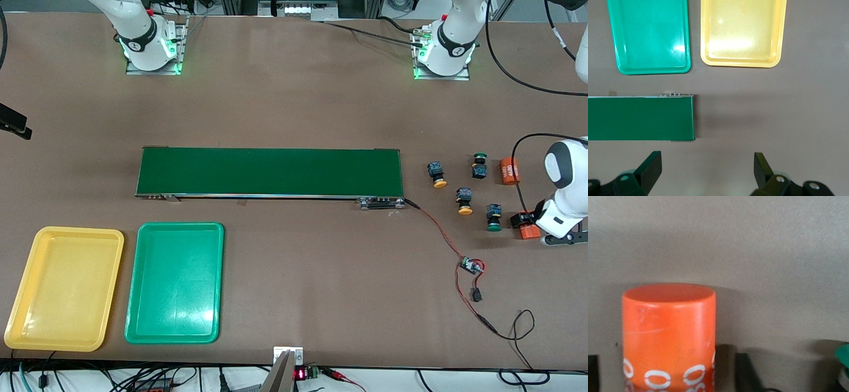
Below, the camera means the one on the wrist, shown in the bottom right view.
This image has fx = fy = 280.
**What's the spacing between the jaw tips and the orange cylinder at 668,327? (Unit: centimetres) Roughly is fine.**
6 cm

